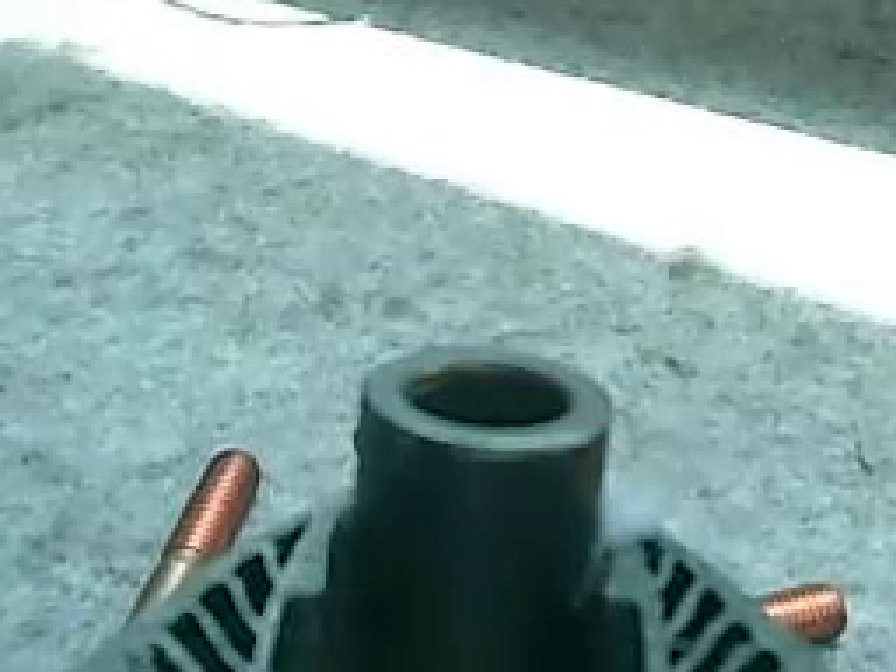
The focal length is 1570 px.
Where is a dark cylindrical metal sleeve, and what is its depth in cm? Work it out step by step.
Position in the image: (470, 523)
Edges: (326, 590), (573, 620)
Span in pixels = √((573 - 326)² + (620 - 590)²) = 249 px
Real span ≈ 1.9 cm
Distance from the camera = focal length · real span / span in pixels = 1570 · 1.9 / 249 = 12.0 cm
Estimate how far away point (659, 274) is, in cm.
34.0
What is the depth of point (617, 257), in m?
0.346
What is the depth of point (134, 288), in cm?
33.3
